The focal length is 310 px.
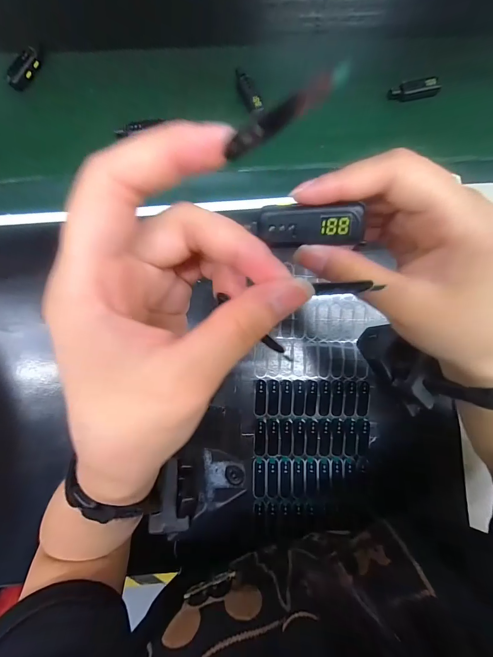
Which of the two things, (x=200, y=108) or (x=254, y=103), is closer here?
(x=254, y=103)

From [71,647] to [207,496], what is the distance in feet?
0.44

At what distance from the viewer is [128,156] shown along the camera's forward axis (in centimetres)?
8.1

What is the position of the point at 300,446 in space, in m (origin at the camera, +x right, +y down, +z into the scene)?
(0.055, 0.120, 0.314)

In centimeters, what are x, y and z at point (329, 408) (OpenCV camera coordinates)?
(8.5, 8.2, 31.7)

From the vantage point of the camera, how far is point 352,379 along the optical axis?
1.032 ft

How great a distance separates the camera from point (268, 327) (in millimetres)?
103

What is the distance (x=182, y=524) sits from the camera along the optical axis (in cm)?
16.1

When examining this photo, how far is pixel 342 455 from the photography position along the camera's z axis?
1.038 ft

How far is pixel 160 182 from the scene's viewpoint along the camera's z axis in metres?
0.09

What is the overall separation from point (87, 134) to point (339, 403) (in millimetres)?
473

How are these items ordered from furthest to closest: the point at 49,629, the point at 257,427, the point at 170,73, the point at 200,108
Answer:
1. the point at 200,108
2. the point at 170,73
3. the point at 257,427
4. the point at 49,629

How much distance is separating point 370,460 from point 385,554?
13.1 centimetres

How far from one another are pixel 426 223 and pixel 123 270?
0.11m

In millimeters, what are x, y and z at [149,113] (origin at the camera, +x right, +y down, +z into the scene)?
(-141, -312, 448)

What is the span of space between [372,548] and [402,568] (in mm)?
22

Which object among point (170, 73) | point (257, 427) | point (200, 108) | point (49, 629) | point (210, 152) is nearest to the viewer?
point (210, 152)

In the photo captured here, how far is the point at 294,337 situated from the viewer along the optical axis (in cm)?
32.6

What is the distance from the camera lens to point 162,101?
44.9 cm

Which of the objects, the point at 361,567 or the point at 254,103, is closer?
the point at 361,567

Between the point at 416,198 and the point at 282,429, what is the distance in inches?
9.90

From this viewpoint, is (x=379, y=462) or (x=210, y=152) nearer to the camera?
(x=210, y=152)

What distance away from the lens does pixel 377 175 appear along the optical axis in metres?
0.11
